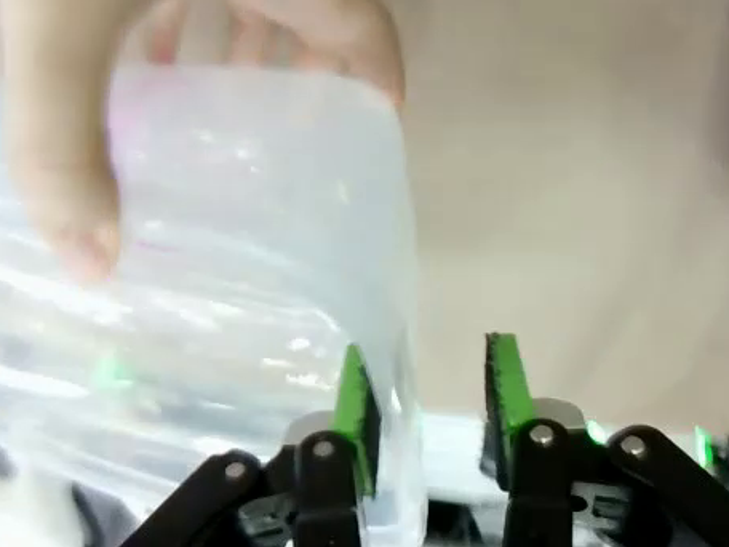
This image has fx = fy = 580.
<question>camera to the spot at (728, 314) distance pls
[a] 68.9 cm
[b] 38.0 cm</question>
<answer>b</answer>
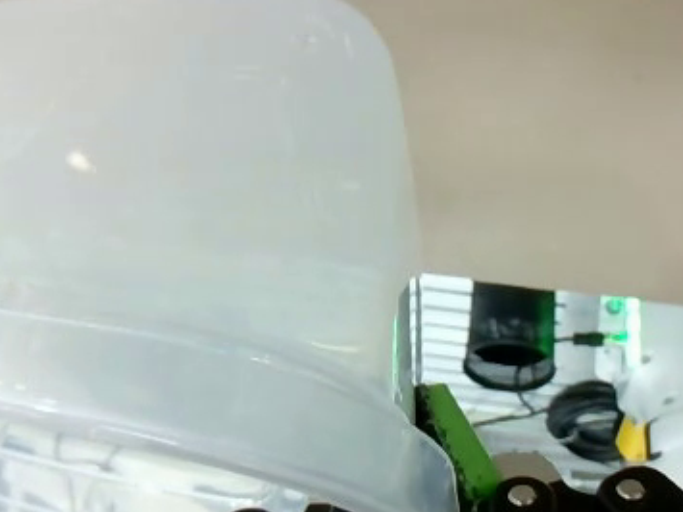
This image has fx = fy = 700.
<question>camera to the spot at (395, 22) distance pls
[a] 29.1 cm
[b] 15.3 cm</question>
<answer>a</answer>
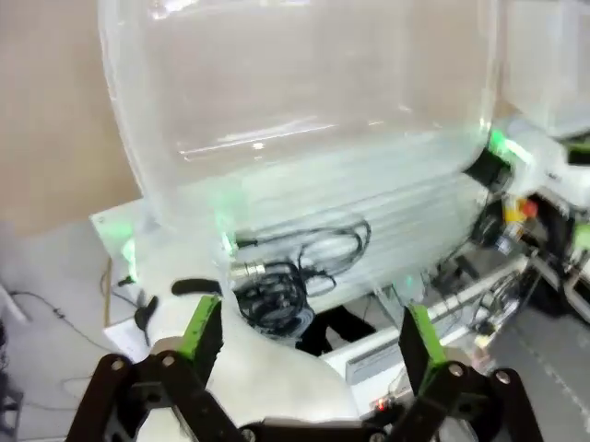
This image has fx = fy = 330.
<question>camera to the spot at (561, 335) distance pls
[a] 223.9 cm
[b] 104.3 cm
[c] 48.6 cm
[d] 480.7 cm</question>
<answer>a</answer>
